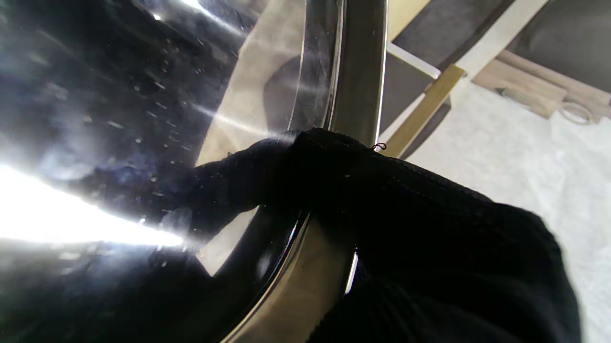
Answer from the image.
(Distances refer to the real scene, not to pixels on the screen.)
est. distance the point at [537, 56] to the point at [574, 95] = 110 mm
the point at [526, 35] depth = 542 mm
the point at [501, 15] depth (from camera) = 563 mm
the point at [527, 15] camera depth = 546 mm
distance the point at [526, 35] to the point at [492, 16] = 82 mm
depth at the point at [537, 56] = 526 mm
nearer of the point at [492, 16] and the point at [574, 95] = The point at [574, 95]
